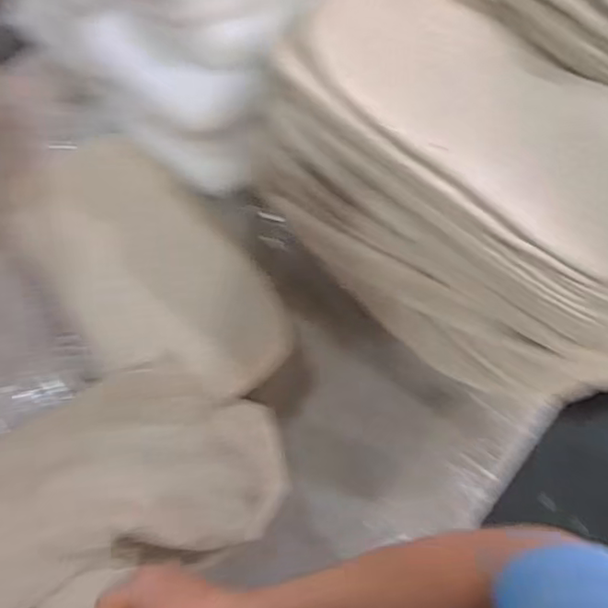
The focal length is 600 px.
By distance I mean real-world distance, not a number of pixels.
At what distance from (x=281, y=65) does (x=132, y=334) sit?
331mm

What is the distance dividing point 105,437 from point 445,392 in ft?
1.324

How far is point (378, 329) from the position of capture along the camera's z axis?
798mm

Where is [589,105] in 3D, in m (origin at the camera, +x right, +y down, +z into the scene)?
(0.306, -0.212, 0.659)

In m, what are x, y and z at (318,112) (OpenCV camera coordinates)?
(0.014, -0.186, 0.599)

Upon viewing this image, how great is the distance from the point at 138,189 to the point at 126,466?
397mm

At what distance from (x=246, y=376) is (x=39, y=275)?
13.45 inches

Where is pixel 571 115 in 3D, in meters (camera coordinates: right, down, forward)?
(0.287, -0.201, 0.657)

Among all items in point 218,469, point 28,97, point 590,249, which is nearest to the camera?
point 590,249

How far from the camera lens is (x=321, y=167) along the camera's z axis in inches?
24.82

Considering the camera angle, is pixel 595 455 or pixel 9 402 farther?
pixel 595 455

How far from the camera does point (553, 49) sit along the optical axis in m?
0.688

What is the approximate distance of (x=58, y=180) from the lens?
0.868 meters

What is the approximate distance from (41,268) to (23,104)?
0.320 m

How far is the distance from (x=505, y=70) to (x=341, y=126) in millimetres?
232

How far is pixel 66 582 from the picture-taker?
2.020ft

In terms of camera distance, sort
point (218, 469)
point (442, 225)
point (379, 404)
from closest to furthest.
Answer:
point (442, 225) < point (218, 469) < point (379, 404)

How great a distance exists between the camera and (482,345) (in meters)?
0.653

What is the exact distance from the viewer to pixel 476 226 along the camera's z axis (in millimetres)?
540

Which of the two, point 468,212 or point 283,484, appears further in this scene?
point 283,484

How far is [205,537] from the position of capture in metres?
0.617

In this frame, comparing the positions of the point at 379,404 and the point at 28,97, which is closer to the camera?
the point at 379,404

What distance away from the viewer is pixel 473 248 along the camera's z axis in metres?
0.559
